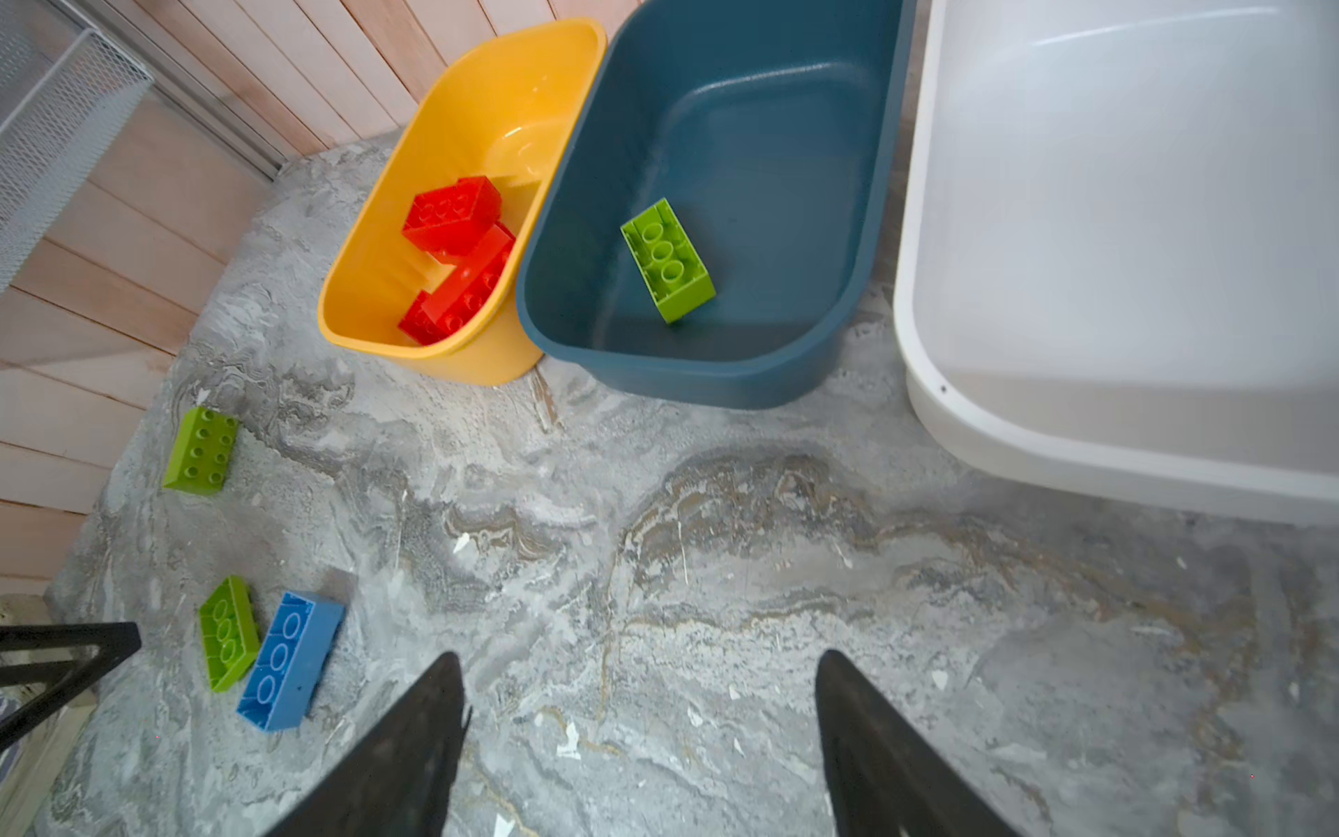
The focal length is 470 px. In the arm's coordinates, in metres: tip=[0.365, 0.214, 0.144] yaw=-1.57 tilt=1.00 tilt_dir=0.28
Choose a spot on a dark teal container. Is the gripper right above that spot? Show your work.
Dark teal container: at (746, 97)
Going straight down, the gripper lands at: (762, 676)
Error right in the image ~ 0.029 m, after correcting for the viewing angle (in raw pixels, the point is left of the landing spot)
Error up in the image ~ 0.329 m
Image right, in the arm's axes = (cos(yaw), sin(yaw)) = (cos(-1.57), sin(-1.57)) = (0.001, -1.000)
Image up, in the arm's axes = (-sin(yaw), cos(yaw)) = (1.000, 0.001)
Move = error right * image right + error up * image up = 0.029 * (0.001, -1.000) + 0.329 * (1.000, 0.001) = (0.329, -0.029) m
New position = tip + move = (0.365, 0.214) + (0.329, -0.029) = (0.694, 0.185) m
Distance to move = sqrt(0.329**2 + (-0.029)**2) = 0.330 m
Lined up (within 0.02 m)? 0.330 >= 0.02, so no
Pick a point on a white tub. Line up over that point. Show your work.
White tub: at (1118, 300)
Going straight down, the gripper lands at: (762, 676)
Error right in the image ~ 0.163 m
Error up in the image ~ 0.131 m
Image right, in the arm's axes = (cos(yaw), sin(yaw)) = (cos(-1.57), sin(-1.57)) = (0.001, -1.000)
Image up, in the arm's axes = (-sin(yaw), cos(yaw)) = (1.000, 0.001)
Move = error right * image right + error up * image up = 0.163 * (0.001, -1.000) + 0.131 * (1.000, 0.001) = (0.131, -0.163) m
New position = tip + move = (0.365, 0.214) + (0.131, -0.163) = (0.496, 0.051) m
Distance to move = sqrt(0.131**2 + (-0.163)**2) = 0.209 m
Lined up before moving (within 0.02 m)? 0.209 >= 0.02, so no
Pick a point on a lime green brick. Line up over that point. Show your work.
Lime green brick: at (225, 614)
Going straight down, the gripper lands at: (762, 676)
Error right in the image ~ -0.367 m
Error up in the image ~ 0.031 m
Image right, in the arm's axes = (cos(yaw), sin(yaw)) = (cos(-1.57), sin(-1.57)) = (0.001, -1.000)
Image up, in the arm's axes = (-sin(yaw), cos(yaw)) = (1.000, 0.001)
Move = error right * image right + error up * image up = -0.367 * (0.001, -1.000) + 0.031 * (1.000, 0.001) = (0.031, 0.367) m
New position = tip + move = (0.365, 0.214) + (0.031, 0.367) = (0.396, 0.581) m
Distance to move = sqrt(0.031**2 + 0.367**2) = 0.368 m
Lined up before moving (within 0.02 m)? 0.368 >= 0.02, so no
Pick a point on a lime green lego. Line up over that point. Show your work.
Lime green lego: at (671, 268)
Going straight down, the gripper lands at: (762, 676)
Error right in the image ~ -0.024 m
Error up in the image ~ 0.191 m
Image right, in the arm's axes = (cos(yaw), sin(yaw)) = (cos(-1.57), sin(-1.57)) = (0.001, -1.000)
Image up, in the arm's axes = (-sin(yaw), cos(yaw)) = (1.000, 0.001)
Move = error right * image right + error up * image up = -0.024 * (0.001, -1.000) + 0.191 * (1.000, 0.001) = (0.191, 0.024) m
New position = tip + move = (0.365, 0.214) + (0.191, 0.024) = (0.556, 0.238) m
Distance to move = sqrt(0.191**2 + 0.024**2) = 0.193 m
Lined up before moving (within 0.02 m)? 0.193 >= 0.02, so no
